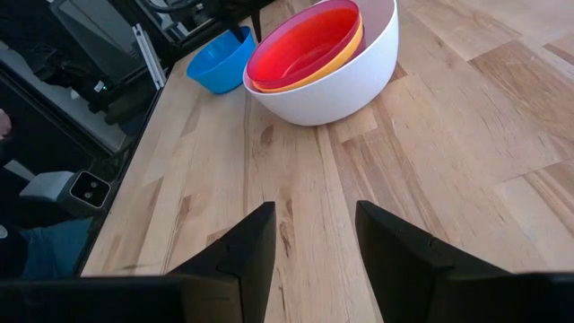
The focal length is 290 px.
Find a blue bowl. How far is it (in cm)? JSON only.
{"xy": [216, 67], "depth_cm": 40.1}
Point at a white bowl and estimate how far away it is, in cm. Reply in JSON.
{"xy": [332, 98], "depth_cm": 24.7}
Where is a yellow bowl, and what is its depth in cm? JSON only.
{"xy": [339, 59], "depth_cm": 23.6}
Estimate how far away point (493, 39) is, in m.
0.25
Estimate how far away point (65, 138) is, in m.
2.07
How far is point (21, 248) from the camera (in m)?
0.74
